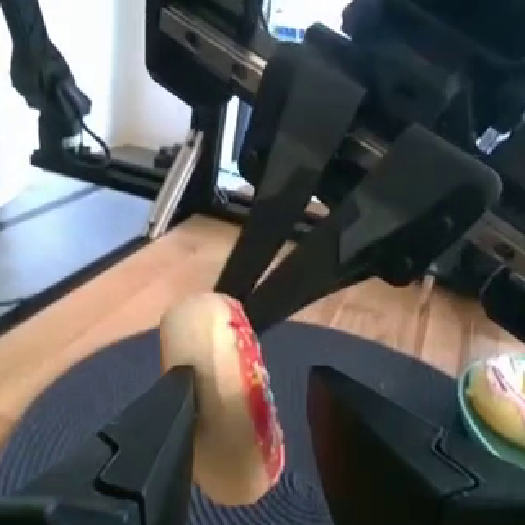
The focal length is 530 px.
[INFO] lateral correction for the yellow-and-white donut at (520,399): right
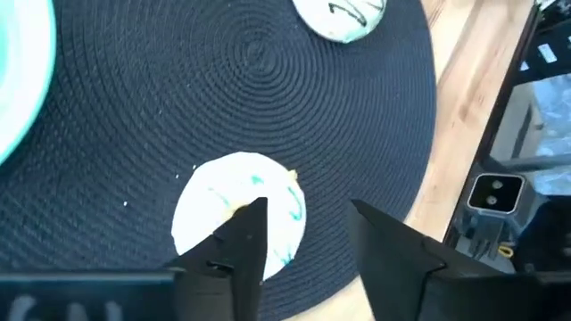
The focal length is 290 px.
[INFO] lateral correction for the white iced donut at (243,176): left
